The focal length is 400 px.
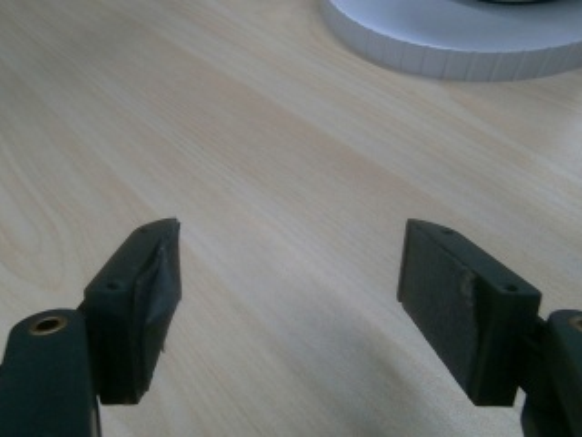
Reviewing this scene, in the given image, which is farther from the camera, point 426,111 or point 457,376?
point 426,111

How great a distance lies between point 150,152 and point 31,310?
0.09 meters

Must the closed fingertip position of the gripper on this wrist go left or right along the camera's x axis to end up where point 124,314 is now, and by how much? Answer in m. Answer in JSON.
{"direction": "left", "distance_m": 0.026}

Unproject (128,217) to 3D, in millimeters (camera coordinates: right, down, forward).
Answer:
(-70, 0, 165)

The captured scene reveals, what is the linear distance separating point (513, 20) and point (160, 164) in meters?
0.18

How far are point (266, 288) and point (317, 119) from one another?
3.46 inches

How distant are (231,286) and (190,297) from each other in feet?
0.05

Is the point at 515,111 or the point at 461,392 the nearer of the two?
the point at 461,392

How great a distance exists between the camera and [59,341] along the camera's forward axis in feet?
0.19

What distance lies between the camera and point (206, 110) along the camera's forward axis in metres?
0.20

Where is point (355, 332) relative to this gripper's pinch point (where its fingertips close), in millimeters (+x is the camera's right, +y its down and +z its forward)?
(23, 31, 21)

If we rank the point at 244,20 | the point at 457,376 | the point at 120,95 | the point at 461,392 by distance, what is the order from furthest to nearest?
the point at 244,20 > the point at 120,95 > the point at 461,392 > the point at 457,376

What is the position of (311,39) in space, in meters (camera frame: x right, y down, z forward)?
(0.011, -0.101, 0.223)

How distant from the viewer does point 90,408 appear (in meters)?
0.05

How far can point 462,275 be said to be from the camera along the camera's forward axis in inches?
3.09

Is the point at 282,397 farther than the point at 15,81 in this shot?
No

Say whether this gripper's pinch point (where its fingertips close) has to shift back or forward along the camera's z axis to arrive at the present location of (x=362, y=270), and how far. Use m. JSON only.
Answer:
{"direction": "forward", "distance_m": 0.033}

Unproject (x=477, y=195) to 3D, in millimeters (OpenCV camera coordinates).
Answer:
(72, -9, 161)

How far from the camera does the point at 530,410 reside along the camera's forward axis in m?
0.07

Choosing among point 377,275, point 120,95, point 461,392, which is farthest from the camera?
point 120,95

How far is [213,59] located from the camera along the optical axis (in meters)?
0.22

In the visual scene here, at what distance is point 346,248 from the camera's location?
0.15 metres

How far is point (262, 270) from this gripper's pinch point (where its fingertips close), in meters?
0.04

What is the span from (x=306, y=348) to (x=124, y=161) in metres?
0.12

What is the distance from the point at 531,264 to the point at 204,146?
0.14 m

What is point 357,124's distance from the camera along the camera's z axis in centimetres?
18.5

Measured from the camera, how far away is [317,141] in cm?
18.1
